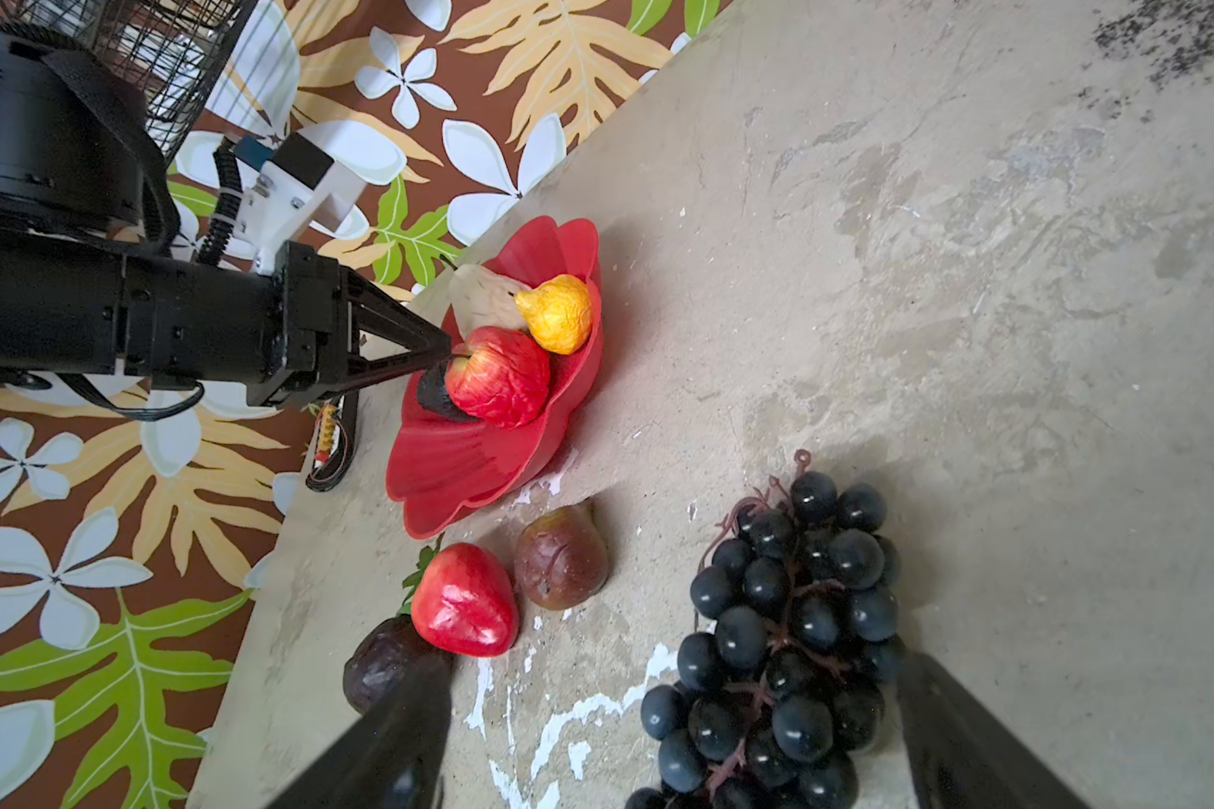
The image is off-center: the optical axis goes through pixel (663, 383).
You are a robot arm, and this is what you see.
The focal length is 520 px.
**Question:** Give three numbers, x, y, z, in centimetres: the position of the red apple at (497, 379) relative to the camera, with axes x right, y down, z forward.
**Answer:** (-12.1, -0.8, 36.7)

